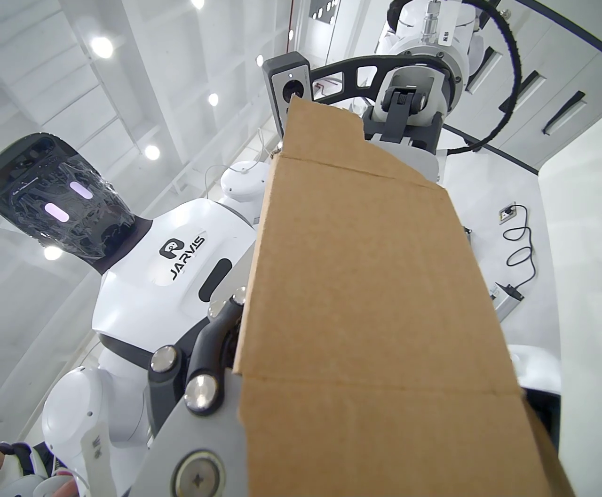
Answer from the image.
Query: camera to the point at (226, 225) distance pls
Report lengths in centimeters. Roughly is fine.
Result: approximately 37 cm
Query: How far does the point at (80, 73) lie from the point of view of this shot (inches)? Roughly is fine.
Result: approximately 121 in
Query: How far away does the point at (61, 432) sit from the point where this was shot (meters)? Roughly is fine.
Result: approximately 0.26 m
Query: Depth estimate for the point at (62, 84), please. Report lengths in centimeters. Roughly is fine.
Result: approximately 297 cm
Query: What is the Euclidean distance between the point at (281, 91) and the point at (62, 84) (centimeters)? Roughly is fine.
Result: approximately 477 cm
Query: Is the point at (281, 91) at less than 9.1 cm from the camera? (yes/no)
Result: no
